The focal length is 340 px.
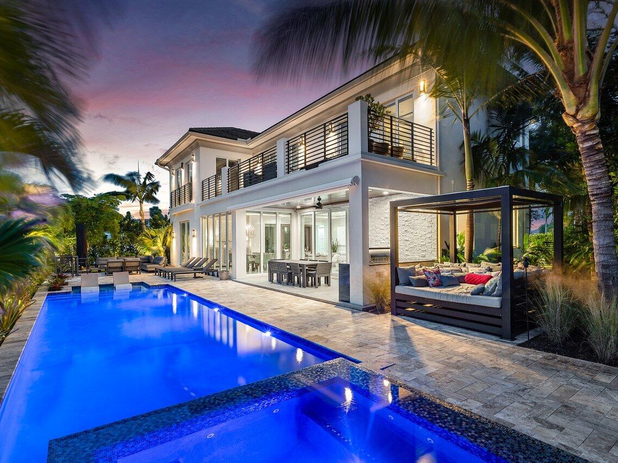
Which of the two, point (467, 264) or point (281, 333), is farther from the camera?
point (467, 264)

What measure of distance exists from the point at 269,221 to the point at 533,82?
37.2ft

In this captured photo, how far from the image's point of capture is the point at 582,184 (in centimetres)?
834

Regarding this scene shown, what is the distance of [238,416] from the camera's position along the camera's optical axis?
3607 millimetres

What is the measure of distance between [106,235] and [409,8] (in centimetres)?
2408

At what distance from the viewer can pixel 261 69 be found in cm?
428

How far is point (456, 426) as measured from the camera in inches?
124

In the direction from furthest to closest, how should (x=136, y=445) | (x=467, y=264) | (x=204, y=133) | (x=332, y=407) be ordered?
(x=204, y=133), (x=467, y=264), (x=332, y=407), (x=136, y=445)

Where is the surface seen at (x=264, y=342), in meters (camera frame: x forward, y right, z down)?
(6.83, -0.87, 2.20)

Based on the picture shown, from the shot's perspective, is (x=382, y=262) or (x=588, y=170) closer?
(x=588, y=170)

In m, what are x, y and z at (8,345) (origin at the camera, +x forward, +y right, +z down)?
(6.04, -5.16, 1.96)

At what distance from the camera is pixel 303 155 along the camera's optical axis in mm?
14111

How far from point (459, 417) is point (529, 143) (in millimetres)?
11938

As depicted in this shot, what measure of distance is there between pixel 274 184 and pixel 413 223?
5089 mm

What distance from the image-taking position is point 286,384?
425cm

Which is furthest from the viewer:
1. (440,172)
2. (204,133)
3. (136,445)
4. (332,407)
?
(204,133)

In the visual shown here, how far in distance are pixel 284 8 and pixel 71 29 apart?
9.86 ft

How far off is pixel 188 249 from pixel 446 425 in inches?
796

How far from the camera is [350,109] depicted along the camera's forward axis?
909 centimetres

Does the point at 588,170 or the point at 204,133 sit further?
the point at 204,133

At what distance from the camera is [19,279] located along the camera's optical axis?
6.59 feet

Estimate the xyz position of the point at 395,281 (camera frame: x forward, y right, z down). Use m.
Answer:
(7.98, 2.02, 1.17)

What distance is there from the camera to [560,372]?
4.46 metres
